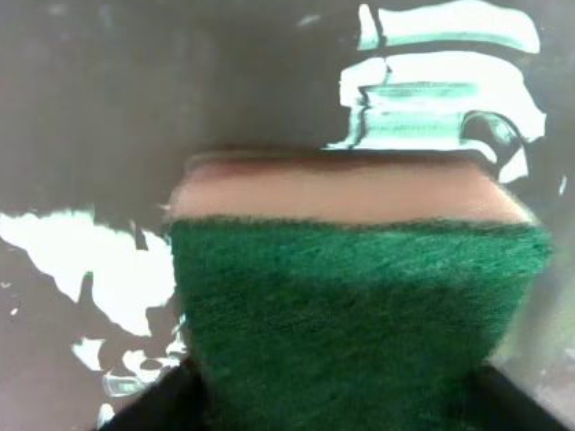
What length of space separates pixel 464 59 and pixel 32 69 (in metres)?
0.075

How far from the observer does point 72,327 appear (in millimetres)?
96

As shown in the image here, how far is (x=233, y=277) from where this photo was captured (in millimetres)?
71

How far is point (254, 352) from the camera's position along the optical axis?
77mm

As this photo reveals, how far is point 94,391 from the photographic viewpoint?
0.334ft

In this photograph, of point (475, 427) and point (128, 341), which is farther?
point (128, 341)

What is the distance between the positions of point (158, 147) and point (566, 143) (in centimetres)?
7.9

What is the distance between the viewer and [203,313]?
0.243ft

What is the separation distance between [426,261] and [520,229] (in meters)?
0.016

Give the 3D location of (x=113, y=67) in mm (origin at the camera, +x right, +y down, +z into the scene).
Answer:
(-29, -25, 79)

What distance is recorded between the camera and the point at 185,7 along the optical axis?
0.248 feet

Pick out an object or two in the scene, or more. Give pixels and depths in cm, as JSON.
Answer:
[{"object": "green sponge", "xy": [362, 290], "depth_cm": 7.1}]

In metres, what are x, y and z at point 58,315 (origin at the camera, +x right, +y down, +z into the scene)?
(-0.046, 0.020, 0.095)

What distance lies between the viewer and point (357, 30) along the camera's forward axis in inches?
3.02

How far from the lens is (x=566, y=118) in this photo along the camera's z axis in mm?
81

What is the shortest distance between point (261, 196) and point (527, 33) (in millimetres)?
57

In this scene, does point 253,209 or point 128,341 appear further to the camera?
point 128,341
